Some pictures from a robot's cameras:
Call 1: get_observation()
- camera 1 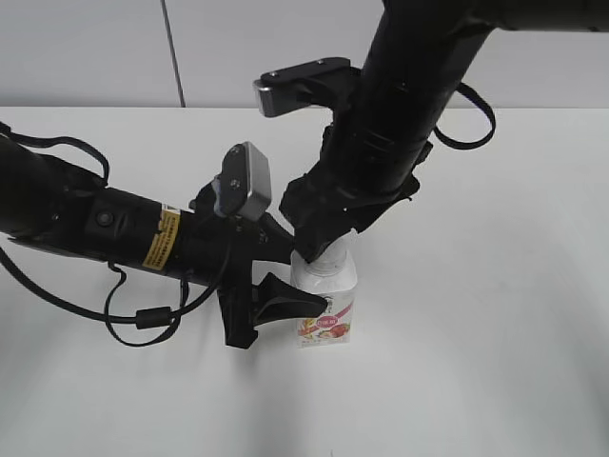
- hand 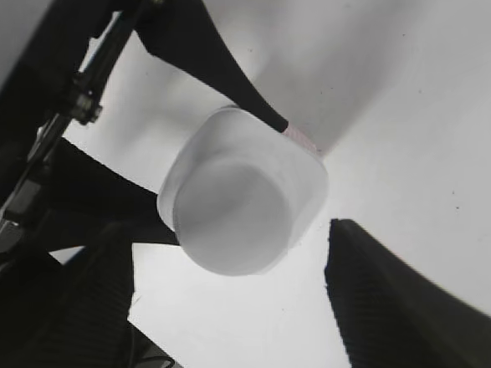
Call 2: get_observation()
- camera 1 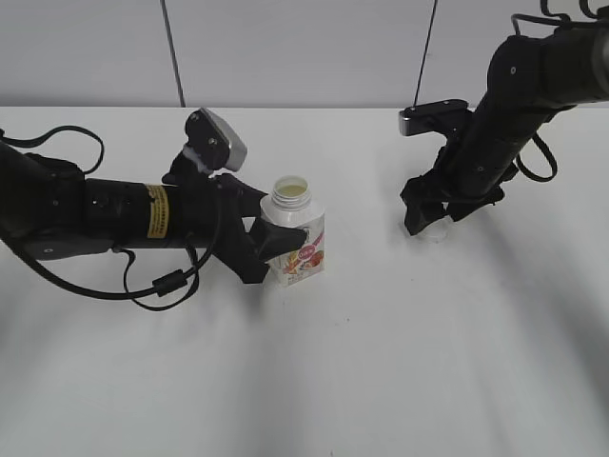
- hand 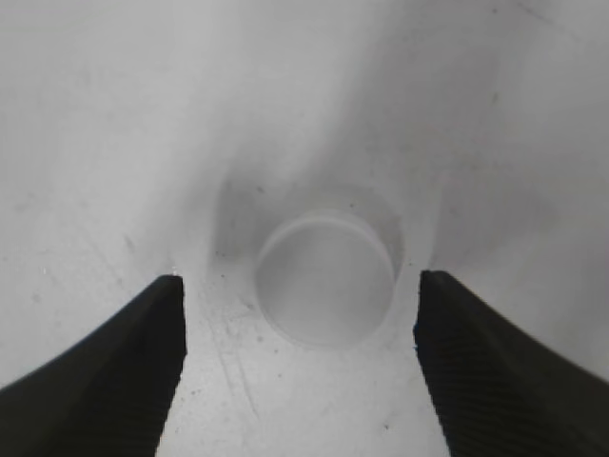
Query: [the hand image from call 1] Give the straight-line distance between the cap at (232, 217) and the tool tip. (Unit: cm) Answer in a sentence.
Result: The cap at (232, 217) is 1.6 cm away.
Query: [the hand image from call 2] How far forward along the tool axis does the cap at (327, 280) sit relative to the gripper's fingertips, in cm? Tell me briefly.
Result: 1.6 cm or so.
